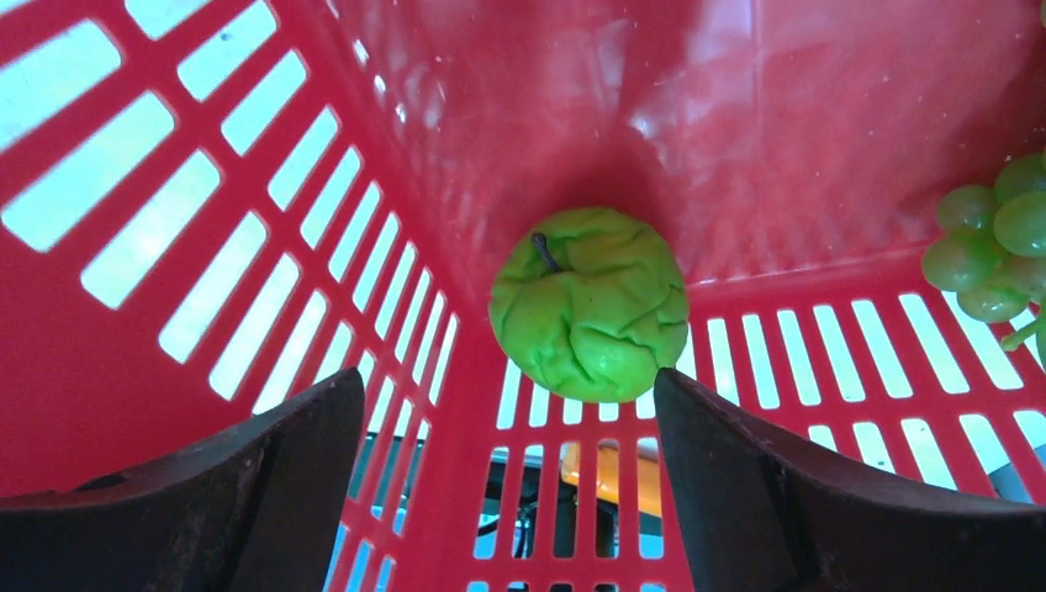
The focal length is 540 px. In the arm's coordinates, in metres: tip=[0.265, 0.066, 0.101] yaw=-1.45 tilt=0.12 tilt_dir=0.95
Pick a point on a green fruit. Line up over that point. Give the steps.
Green fruit: pixel (591, 302)
Going straight down, the gripper lands at: (523, 258)
Gap right in the image ≈ 0.022 m
Gap up in the image ≈ 0.002 m
Image right, in the arm's axes = (cos(yaw), sin(yaw)) = (cos(-1.45), sin(-1.45)) = (0.121, -0.993)
Image up, in the arm's axes = (-sin(yaw), cos(yaw)) = (0.993, 0.121)
Move = gap right * image right + gap up * image up = 0.022 * (0.121, -0.993) + 0.002 * (0.993, 0.121) = (0.005, -0.022) m
Goal = tip + move = (0.265, 0.066) + (0.005, -0.022) = (0.270, 0.044) m
Length of the move = sqrt(0.005^2 + (-0.022)^2) = 0.023 m
Already lined up (within 0.02 m)? 0.023 >= 0.02, so no
